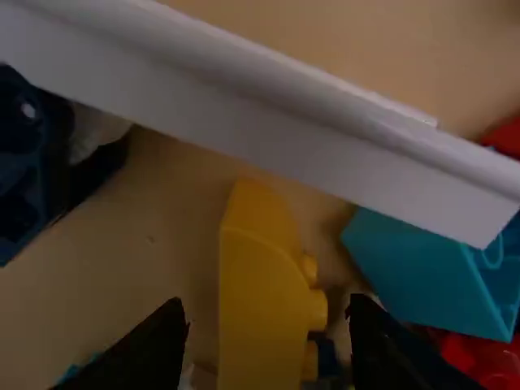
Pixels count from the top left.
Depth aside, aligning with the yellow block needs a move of 0.3 centimeters to the left and 2.4 centimeters up.
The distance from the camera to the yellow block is 6.7 centimeters.
